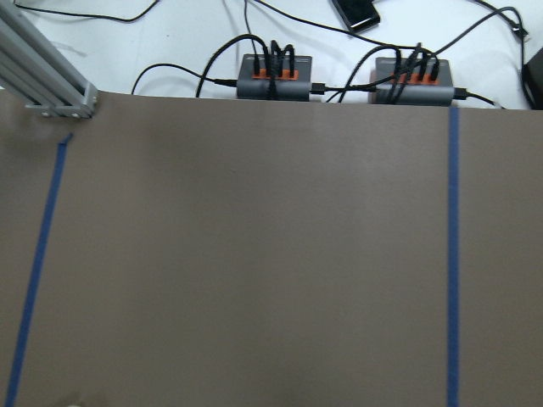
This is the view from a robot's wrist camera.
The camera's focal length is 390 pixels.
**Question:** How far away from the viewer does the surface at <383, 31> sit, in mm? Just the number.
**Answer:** 539

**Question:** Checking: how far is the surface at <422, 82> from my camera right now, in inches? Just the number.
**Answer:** 18.6

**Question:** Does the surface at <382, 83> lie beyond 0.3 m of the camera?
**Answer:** yes

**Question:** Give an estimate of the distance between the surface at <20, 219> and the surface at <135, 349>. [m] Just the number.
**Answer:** 0.181

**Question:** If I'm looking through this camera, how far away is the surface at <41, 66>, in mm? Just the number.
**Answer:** 332

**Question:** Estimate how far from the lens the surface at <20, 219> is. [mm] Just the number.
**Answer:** 400

